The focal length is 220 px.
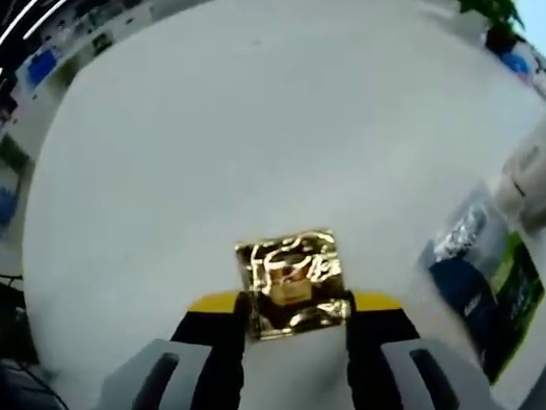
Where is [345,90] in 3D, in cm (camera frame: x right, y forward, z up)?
(7.5, 20.1, 12.1)

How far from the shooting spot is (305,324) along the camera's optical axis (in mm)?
117

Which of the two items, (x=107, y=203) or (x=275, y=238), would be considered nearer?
(x=275, y=238)

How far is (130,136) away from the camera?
0.201 metres

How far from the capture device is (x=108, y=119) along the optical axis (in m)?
0.227

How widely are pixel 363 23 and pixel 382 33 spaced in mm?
58

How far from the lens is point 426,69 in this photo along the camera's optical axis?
225 mm

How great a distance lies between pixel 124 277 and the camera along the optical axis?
137mm

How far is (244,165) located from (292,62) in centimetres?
16.3

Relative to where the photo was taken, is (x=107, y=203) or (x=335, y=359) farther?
(x=107, y=203)

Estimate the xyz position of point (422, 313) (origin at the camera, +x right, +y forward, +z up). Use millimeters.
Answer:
(97, 108, -74)

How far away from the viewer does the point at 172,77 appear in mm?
246

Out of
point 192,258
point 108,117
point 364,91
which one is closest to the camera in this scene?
point 192,258

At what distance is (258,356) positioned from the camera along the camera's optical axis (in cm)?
11.1

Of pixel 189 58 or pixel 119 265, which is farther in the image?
pixel 189 58

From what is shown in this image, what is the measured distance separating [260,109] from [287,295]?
161 mm

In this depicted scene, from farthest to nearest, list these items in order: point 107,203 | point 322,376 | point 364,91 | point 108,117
point 108,117 > point 364,91 > point 107,203 > point 322,376

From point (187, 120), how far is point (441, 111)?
28.2cm

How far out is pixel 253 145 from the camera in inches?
6.94

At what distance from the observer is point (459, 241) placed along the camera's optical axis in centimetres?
12.1

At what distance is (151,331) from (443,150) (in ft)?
0.948

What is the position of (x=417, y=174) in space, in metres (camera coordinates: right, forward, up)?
(0.118, 0.152, 0.025)

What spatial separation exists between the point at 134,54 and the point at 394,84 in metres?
0.514
